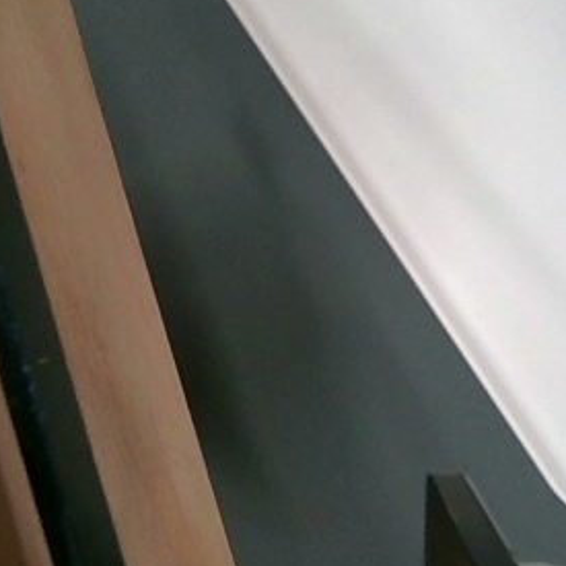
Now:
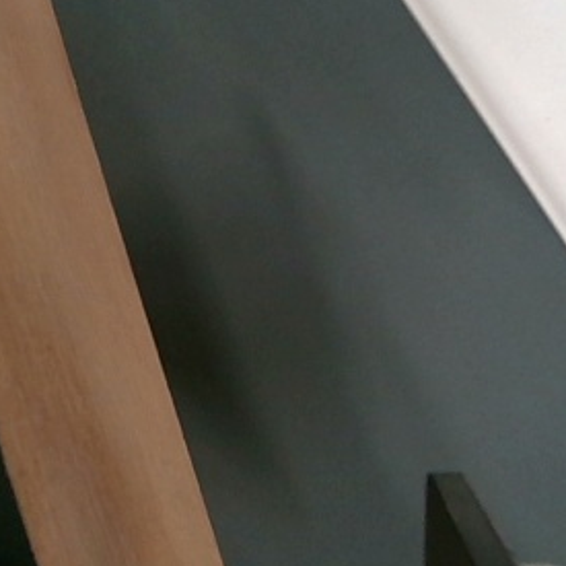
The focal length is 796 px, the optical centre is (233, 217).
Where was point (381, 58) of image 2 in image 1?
[255, 113]
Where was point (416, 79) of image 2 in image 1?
[284, 130]
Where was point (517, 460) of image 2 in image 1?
[379, 467]
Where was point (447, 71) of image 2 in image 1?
[309, 123]
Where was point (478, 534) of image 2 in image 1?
on the gripper
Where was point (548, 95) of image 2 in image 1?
[390, 143]
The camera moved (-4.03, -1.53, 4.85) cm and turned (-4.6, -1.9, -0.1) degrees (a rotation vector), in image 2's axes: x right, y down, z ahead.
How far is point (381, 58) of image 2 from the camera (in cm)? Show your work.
In image 1: (255, 113)
Lens distortion: small
With the camera's turn undone = (255, 113) rotated by (4.6, 1.9, 0.1) degrees = (282, 47)
Shift in x = 282 - 381 = -99 px
Pixels from centre = 282 - 233 = 49 px
Depth = (focal length * move right - pixels from centre * move ahead) / shift = (796 * (-4.03) - 49 * 4.85) / (-99) = (-3207.88 - 237.65) / (-99) = -3445.53 / (-99) = 34.8 cm
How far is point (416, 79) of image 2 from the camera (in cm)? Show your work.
In image 1: (284, 130)
Lens distortion: small
With the camera's turn undone = (284, 130) rotated by (4.6, 1.9, 0.1) degrees = (312, 64)
Shift in x = 312 - 416 = -104 px
Pixels from centre = 312 - 233 = 79 px
Depth = (focal length * move right - pixels from centre * move ahead) / shift = (796 * (-4.03) - 79 * 4.85) / (-104) = (-3207.88 - 383.15) / (-104) = -3591.03 / (-104) = 34.5 cm
